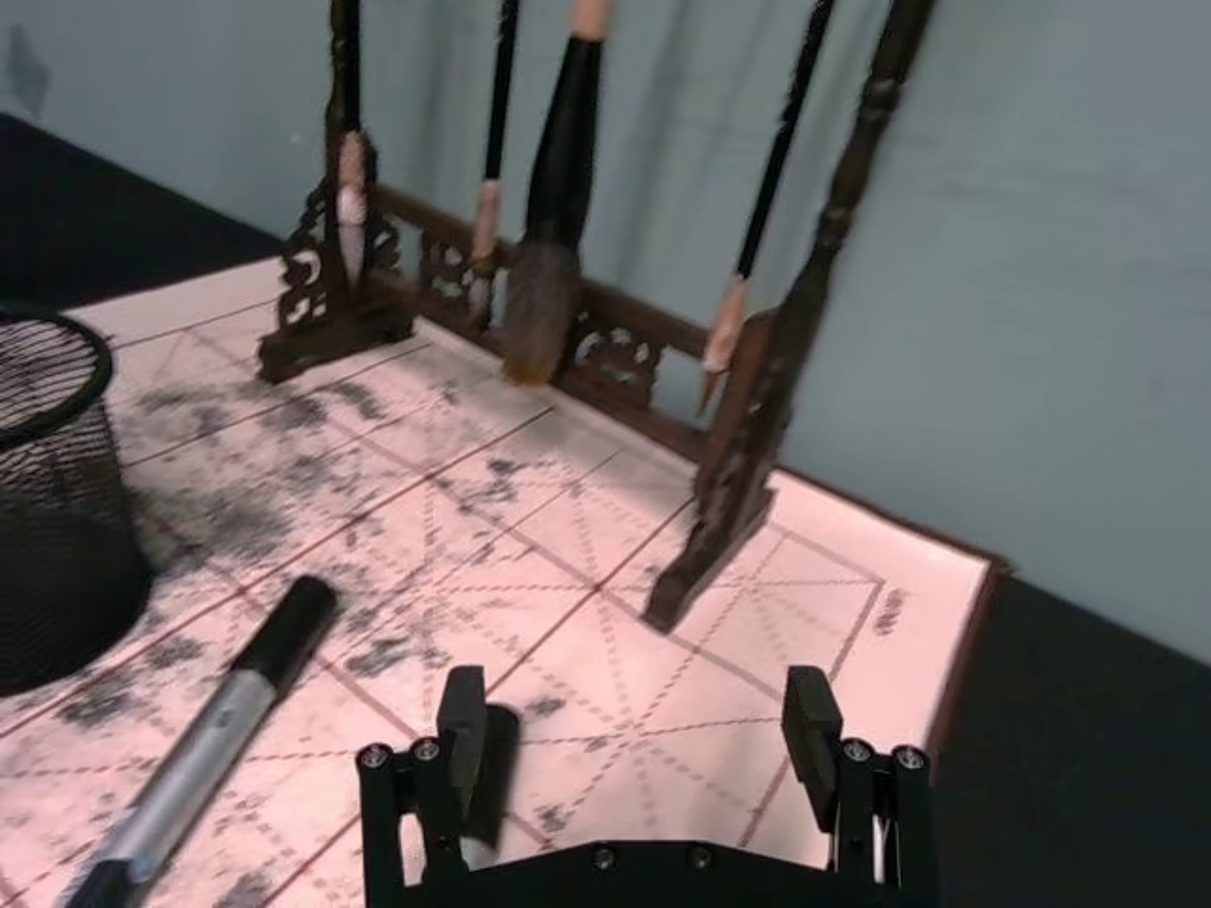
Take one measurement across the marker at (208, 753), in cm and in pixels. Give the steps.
Real span ≈ 1.8 cm
Endpoints: (182, 735), (231, 770)
Span in pixels = √((231 − 182)² + (770 − 735)²) = 60 px
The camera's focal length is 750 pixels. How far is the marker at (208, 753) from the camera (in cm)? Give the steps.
Depth = focal length × real span / span in pixels = 750 × 1.8 / 60 = 22.5 cm
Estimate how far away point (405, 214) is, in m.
0.358
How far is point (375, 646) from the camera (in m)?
0.271
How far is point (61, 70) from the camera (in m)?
0.618
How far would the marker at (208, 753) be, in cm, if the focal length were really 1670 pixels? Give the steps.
Depth = focal length × real span / span in pixels = 1670 × 1.8 / 60 = 50.1 cm
